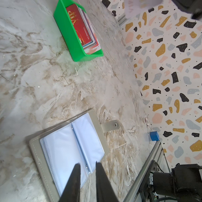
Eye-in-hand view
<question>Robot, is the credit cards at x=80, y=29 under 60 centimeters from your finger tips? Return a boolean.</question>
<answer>true</answer>
